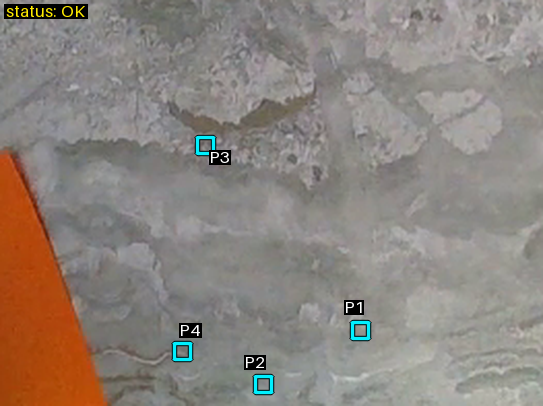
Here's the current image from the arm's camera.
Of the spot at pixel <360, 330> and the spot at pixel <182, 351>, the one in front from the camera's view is the spot at pixel <360, 330>.
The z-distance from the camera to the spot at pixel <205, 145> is 0.187m.
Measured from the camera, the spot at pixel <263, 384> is 0.187m away.
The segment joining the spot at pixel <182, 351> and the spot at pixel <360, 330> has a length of 0.050m.
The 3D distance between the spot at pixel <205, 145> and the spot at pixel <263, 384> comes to 0.057m.
